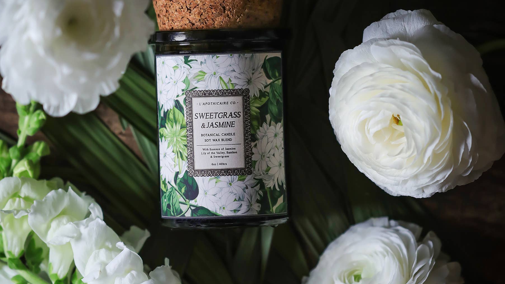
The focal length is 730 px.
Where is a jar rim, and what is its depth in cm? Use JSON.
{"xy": [218, 35], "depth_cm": 35.9}
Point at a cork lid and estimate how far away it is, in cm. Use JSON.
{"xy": [218, 11], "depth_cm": 35.9}
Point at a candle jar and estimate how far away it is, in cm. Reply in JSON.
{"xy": [220, 110], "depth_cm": 36.1}
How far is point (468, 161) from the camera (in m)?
0.335
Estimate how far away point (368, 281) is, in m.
0.371
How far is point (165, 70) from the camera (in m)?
0.368
